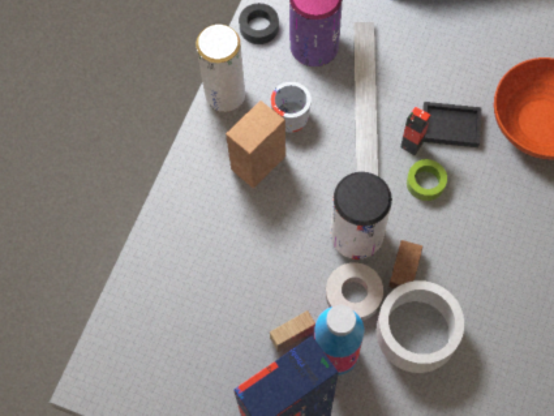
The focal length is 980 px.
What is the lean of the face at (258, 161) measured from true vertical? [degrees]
Approx. 0°.
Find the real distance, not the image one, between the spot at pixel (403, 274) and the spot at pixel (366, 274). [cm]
Approx. 4.3 centimetres.
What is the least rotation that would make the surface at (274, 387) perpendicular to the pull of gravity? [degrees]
Approx. 0°.
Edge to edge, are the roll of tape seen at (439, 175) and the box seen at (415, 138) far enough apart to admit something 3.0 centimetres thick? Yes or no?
No.
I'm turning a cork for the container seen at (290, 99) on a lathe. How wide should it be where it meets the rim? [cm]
Approx. 4.1 centimetres.
